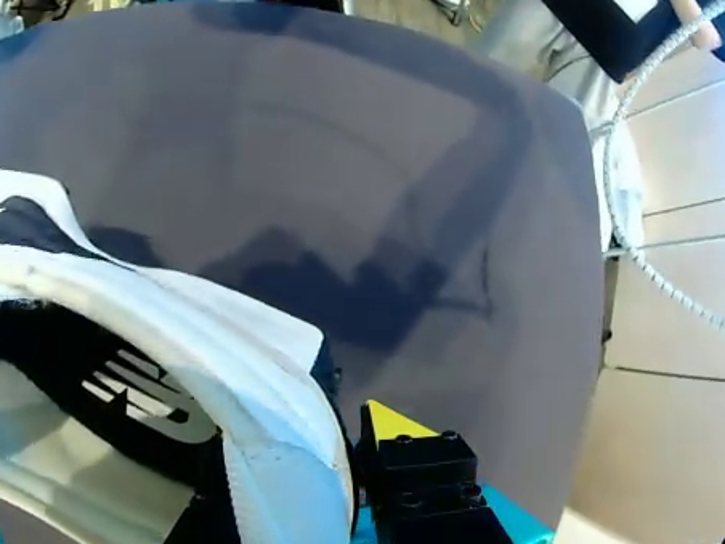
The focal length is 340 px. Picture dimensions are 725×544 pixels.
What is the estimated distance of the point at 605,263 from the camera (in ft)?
5.340

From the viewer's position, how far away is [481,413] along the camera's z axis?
389 millimetres

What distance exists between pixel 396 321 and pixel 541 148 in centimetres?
36.3

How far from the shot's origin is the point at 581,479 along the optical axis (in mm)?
1130

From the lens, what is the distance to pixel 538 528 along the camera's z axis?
0.264 meters

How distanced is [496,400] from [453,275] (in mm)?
177

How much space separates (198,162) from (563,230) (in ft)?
1.663

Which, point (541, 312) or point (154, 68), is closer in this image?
point (154, 68)

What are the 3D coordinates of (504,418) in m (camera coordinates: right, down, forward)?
(0.194, 0.195, 0.399)

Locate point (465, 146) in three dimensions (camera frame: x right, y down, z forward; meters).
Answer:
(0.138, -0.164, 0.412)

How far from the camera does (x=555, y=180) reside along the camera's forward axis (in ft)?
1.514

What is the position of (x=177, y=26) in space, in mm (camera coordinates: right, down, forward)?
(-239, -330, 312)

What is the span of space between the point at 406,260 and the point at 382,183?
90mm

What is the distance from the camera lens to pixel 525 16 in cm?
57.8

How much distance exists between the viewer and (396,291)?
367 mm

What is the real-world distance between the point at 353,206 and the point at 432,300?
137 mm

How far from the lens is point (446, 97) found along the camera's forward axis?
412 millimetres

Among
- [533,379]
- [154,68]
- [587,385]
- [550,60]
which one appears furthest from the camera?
[550,60]

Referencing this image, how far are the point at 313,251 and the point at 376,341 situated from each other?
115 millimetres

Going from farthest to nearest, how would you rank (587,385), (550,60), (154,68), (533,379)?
(550,60) > (587,385) > (533,379) > (154,68)

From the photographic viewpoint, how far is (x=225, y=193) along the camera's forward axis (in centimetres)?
32.2

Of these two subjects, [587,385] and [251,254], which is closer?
[251,254]

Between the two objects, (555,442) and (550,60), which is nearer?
(555,442)
